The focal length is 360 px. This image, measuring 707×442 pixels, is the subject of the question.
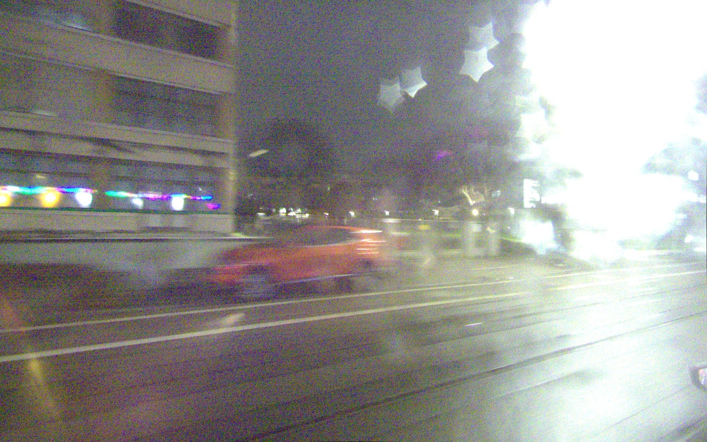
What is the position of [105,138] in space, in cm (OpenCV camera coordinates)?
(-1248, -407, 1804)

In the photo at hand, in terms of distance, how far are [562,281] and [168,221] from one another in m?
18.8

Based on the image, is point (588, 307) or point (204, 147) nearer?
point (588, 307)

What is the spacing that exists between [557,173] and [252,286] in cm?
1410

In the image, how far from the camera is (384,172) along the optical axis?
1372 inches

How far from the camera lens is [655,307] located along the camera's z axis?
23.3ft

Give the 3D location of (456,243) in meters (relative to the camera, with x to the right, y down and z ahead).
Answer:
(6.17, 1.16, 22.33)

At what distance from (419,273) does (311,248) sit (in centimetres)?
470

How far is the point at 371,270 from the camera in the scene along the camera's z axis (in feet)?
30.2

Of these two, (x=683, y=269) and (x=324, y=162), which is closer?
(x=683, y=269)

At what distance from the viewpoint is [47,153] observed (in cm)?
1709

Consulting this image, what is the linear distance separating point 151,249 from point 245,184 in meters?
49.2

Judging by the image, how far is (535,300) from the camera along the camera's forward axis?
7724mm

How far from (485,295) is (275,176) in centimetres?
3899

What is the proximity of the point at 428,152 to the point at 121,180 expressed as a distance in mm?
18475

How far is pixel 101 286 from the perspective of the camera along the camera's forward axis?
745 cm

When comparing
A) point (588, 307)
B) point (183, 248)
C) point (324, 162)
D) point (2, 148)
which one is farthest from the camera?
point (324, 162)

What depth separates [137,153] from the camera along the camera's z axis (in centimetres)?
1877

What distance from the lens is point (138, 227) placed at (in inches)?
744

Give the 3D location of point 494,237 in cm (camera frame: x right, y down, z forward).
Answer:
(745, 70, 1952)

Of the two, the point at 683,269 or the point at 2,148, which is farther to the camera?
the point at 2,148

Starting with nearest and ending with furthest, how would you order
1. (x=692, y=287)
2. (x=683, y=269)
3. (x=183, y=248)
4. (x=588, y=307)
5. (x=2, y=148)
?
1. (x=588, y=307)
2. (x=692, y=287)
3. (x=183, y=248)
4. (x=683, y=269)
5. (x=2, y=148)

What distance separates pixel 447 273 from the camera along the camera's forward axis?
12474mm
